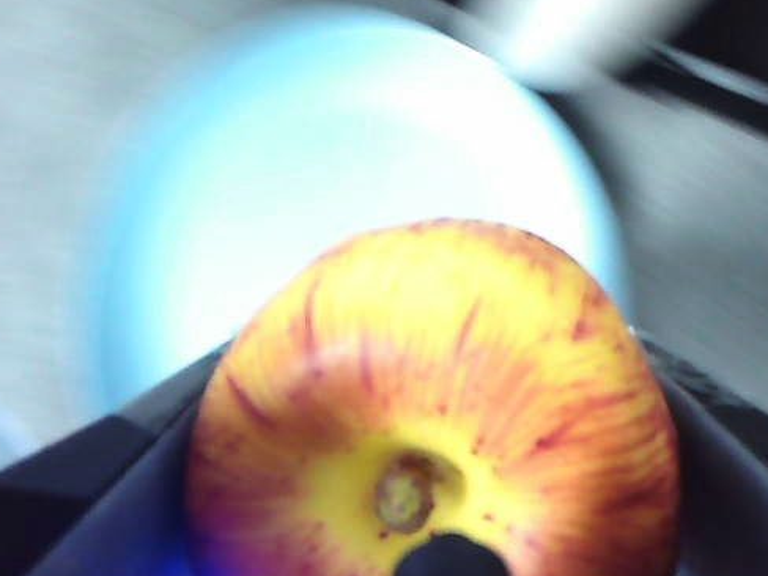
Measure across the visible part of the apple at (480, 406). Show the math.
Physical size ~ 6.2 cm
Edge pixels: (200, 406), (666, 406)
Size in the image = 666 - 200 = 466 px
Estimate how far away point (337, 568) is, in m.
0.087
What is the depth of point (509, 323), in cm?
8.7
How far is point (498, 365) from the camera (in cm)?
8.6
